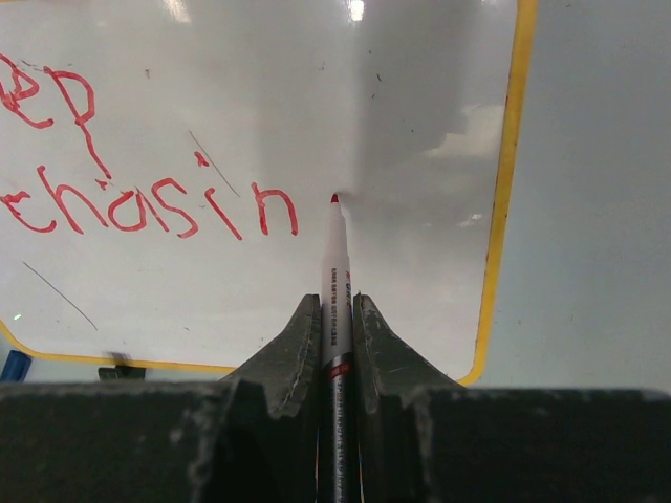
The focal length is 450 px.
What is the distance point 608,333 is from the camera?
0.847 feet

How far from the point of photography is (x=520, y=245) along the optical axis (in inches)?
10.90

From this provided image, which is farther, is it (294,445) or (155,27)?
(155,27)

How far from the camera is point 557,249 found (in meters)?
0.273

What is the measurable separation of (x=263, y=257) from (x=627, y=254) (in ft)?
0.703

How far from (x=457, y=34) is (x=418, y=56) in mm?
14

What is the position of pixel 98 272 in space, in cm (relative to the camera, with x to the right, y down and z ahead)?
(-12.7, 1.2, 24.2)

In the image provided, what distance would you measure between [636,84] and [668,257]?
0.113 metres

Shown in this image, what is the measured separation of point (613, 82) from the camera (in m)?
0.287

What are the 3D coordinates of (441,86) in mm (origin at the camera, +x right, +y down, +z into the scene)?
(37, -58, 157)

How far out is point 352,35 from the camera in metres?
0.151

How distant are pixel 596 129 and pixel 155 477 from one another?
32.2 centimetres

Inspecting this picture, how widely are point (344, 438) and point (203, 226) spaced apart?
14.4 cm

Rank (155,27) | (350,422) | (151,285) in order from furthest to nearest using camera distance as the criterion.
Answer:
(151,285) > (155,27) > (350,422)

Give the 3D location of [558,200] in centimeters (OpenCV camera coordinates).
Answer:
(13.9, -3.2, 27.8)

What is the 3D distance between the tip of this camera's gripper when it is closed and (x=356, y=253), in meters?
0.061

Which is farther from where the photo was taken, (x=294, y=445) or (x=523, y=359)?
(x=523, y=359)

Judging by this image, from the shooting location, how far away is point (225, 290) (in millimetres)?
235

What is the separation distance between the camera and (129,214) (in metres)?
0.214

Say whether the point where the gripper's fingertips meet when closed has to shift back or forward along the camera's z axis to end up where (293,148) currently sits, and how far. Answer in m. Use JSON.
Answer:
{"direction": "forward", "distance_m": 0.031}

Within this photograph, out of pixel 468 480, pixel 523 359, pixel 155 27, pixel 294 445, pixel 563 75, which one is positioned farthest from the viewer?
pixel 563 75

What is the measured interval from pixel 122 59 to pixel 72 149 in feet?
0.170

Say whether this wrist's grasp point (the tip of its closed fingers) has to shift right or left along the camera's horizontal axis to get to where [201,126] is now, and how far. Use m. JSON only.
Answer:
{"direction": "left", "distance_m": 0.055}

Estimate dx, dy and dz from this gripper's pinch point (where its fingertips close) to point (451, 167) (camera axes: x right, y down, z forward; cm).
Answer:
(4.4, -5.1, 2.6)

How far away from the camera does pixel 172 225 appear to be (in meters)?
0.214

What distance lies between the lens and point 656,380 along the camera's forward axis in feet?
0.816

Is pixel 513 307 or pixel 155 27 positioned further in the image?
pixel 513 307
